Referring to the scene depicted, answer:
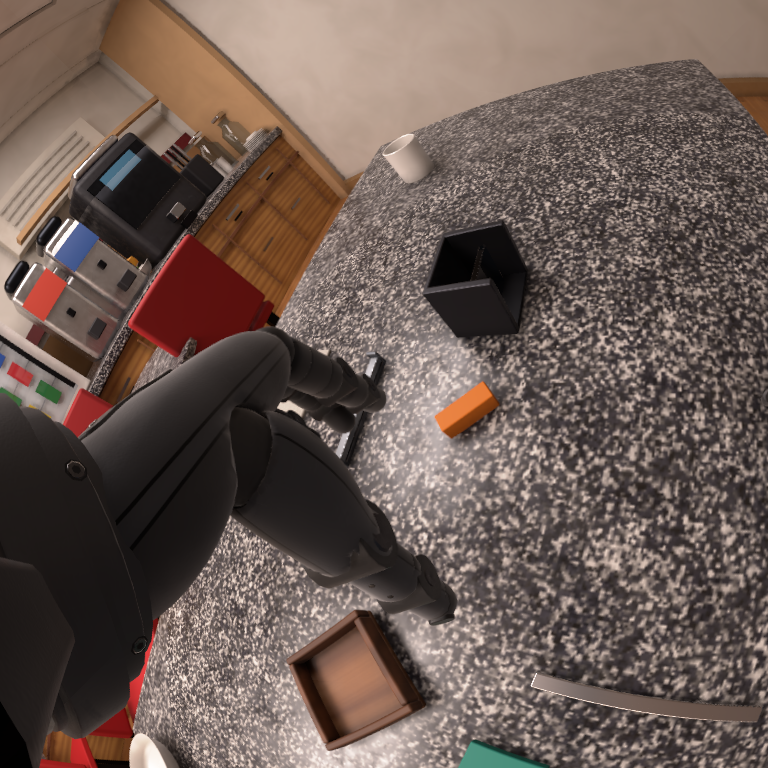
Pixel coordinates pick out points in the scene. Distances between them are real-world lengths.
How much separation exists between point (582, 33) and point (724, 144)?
2030 mm

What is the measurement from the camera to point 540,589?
29.2cm

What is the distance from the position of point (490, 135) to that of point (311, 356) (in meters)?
0.88

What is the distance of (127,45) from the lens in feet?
5.84

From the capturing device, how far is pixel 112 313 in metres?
1.90

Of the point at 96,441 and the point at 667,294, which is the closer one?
the point at 96,441

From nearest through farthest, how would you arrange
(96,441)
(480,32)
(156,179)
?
(96,441) < (480,32) < (156,179)

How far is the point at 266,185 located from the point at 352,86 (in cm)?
101.6

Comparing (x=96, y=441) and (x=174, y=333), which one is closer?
(x=96, y=441)

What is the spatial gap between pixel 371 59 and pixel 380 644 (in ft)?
9.84

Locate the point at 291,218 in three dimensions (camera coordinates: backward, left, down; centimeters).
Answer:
(-278.5, 73.8, -132.1)

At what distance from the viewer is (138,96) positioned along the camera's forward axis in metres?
2.46

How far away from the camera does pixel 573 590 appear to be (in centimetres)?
27.4

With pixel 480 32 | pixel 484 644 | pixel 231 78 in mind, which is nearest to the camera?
pixel 484 644

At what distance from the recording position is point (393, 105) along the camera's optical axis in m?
2.29

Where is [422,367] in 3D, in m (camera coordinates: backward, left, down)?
(-0.517, -0.052, -0.022)

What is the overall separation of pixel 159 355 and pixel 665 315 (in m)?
1.84

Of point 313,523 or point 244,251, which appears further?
point 244,251

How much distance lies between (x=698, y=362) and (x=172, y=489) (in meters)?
0.43

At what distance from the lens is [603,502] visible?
0.978ft

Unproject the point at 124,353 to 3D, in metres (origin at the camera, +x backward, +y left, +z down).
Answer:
(-1.876, 1.525, -0.179)

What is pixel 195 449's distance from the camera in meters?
0.07

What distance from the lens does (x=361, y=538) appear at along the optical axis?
0.321 ft
